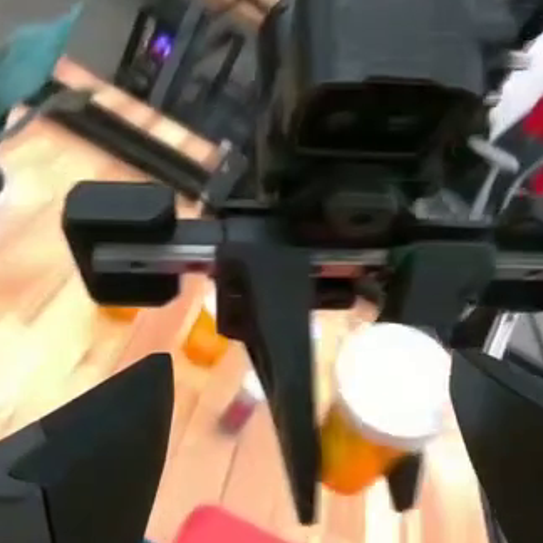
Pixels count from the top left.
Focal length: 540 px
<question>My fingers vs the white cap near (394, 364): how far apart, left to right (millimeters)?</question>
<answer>I'd say 19 mm right.</answer>
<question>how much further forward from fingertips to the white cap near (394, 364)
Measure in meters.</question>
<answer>About 0.009 m.</answer>
